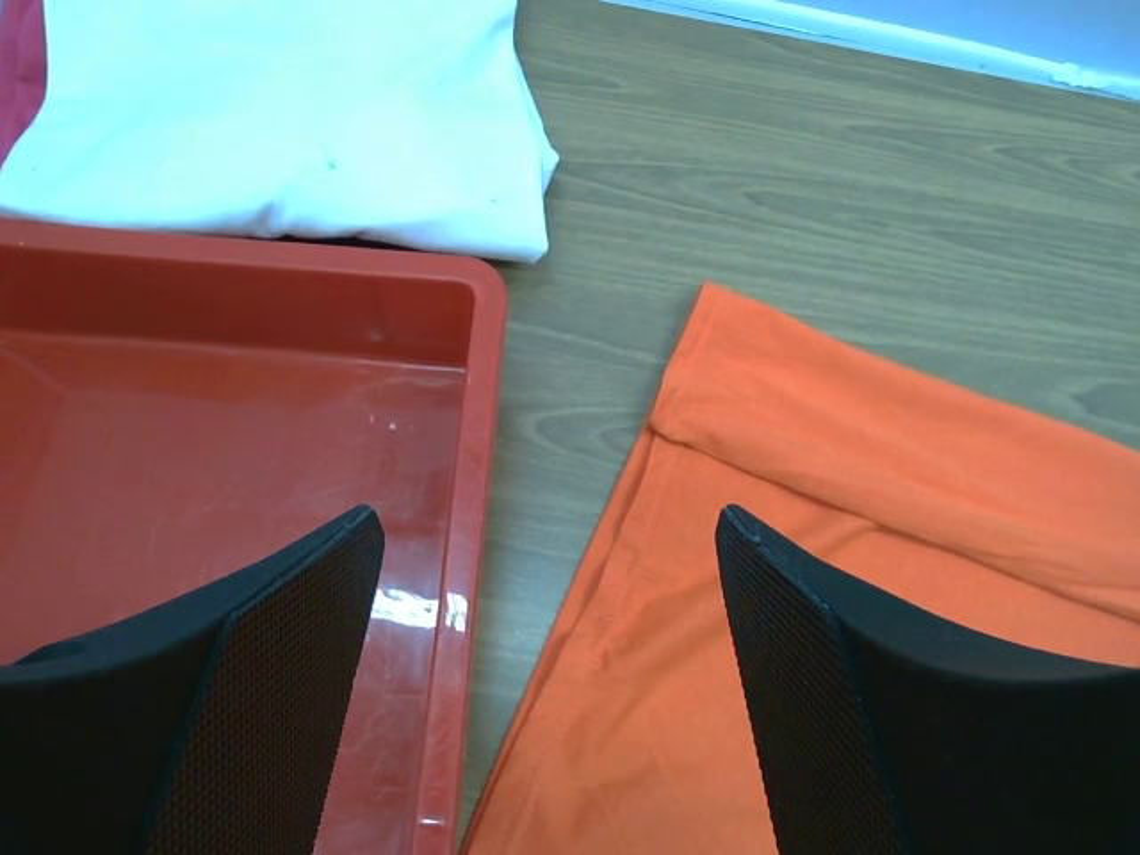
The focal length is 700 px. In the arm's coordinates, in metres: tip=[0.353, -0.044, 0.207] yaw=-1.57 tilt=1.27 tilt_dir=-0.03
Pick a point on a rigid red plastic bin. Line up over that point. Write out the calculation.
Rigid red plastic bin: pixel (211, 392)
Spot straight below the gripper: (530, 631)
Error right in the picture ≈ -0.162 m
Error up in the picture ≈ 0.114 m
Picture right, in the arm's axes = (cos(yaw), sin(yaw)) = (cos(-1.57), sin(-1.57)) = (0.001, -1.000)
Picture up, in the arm's axes = (-sin(yaw), cos(yaw)) = (1.000, 0.001)
Move = error right × picture right + error up × picture up = -0.162 × (0.001, -1.000) + 0.114 × (1.000, 0.001) = (0.114, 0.162) m
Goal = tip + move = (0.353, -0.044) + (0.114, 0.162) = (0.467, 0.118) m
Distance to move = √(0.114² + 0.162²) = 0.198 m
Lined up to begin with (within 0.02 m)? 0.198 ≥ 0.02, so no
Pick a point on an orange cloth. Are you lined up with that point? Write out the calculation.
Orange cloth: pixel (980, 508)
Spot straight below the gripper: (530, 631)
Error right in the picture ≈ 0.228 m
Error up in the picture ≈ 0.059 m
Picture right, in the arm's axes = (cos(yaw), sin(yaw)) = (cos(-1.57), sin(-1.57)) = (0.001, -1.000)
Picture up, in the arm's axes = (-sin(yaw), cos(yaw)) = (1.000, 0.001)
Move = error right × picture right + error up × picture up = 0.228 × (0.001, -1.000) + 0.059 × (1.000, 0.001) = (0.059, -0.228) m
Goal = tip + move = (0.353, -0.044) + (0.059, -0.228) = (0.412, -0.272) m
Distance to move = √(0.059² + (-0.228)²) = 0.236 m
Lined up (within 0.02 m)? 0.236 ≥ 0.02, so no
